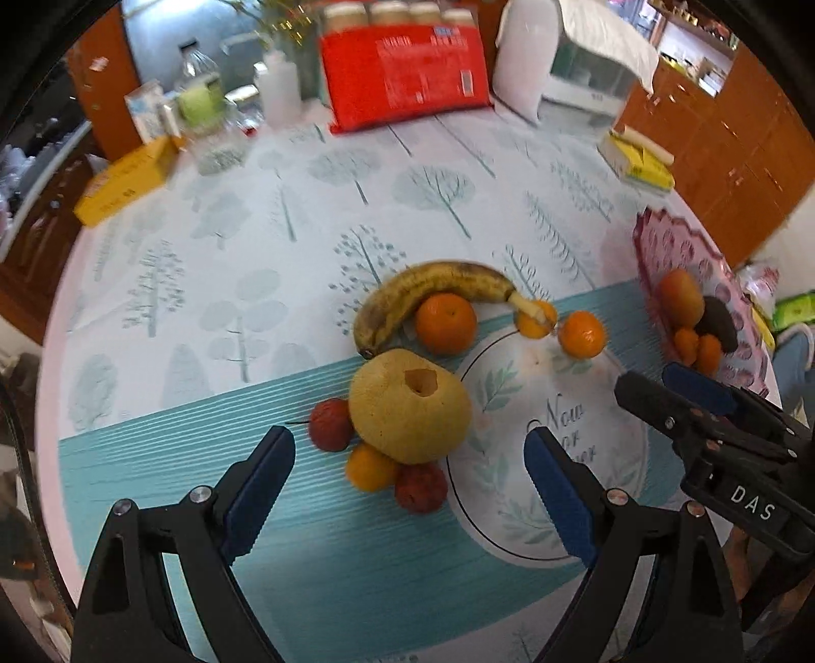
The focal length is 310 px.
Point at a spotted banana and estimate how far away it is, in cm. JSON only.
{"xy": [428, 286], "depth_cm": 22.7}
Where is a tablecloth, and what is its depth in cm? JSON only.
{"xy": [255, 245], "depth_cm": 27.0}
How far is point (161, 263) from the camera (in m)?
0.26
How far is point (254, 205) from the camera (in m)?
0.29
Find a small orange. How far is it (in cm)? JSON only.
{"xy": [370, 467], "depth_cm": 17.4}
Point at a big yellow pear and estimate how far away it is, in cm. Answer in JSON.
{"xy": [408, 408], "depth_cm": 15.8}
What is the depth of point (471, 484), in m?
0.20
